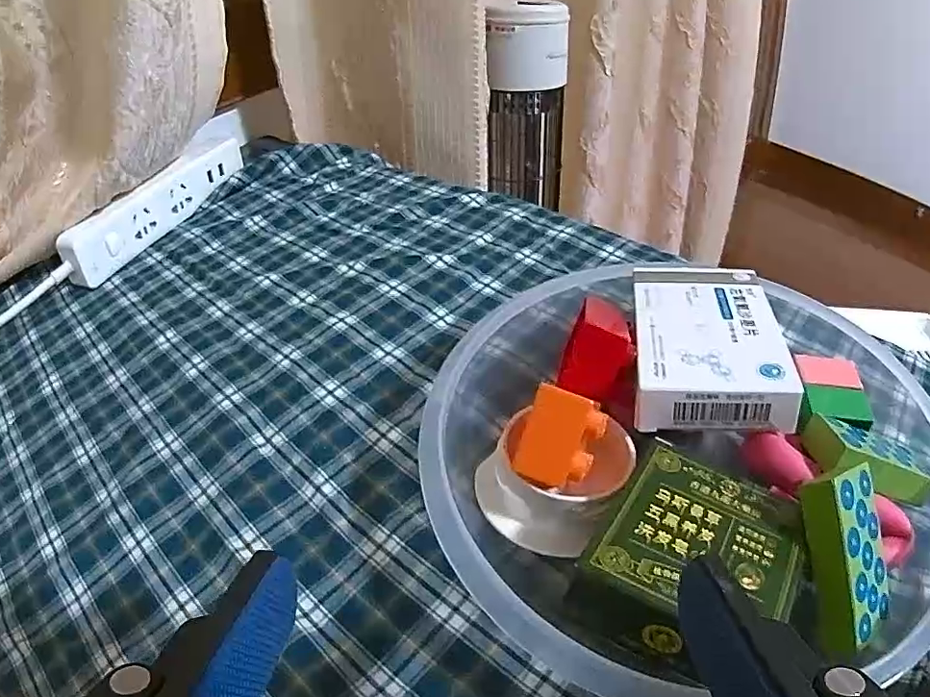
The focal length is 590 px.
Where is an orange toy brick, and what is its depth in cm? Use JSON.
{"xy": [559, 430], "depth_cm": 20.2}
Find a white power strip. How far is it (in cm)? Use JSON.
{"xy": [153, 209], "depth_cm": 39.6}
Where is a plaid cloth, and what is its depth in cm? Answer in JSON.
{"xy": [30, 509], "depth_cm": 22.5}
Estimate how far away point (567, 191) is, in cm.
92.7
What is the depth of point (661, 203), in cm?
125.1
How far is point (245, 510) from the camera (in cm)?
22.7
